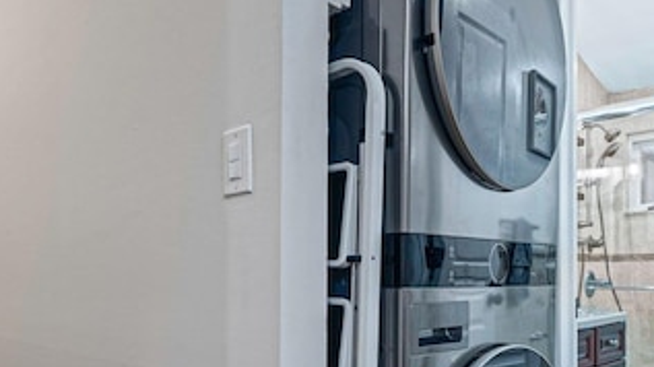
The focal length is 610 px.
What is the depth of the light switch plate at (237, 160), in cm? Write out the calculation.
Edges: (237, 126), (238, 195)
Physical size: about 12.4 cm
Apparent size = sqrt((238 - 237)^2 + (195 - 126)^2) = 69 px
Depth = focal length * physical size / apparent size = 610 * 12.4 / 69 = 109.6 cm
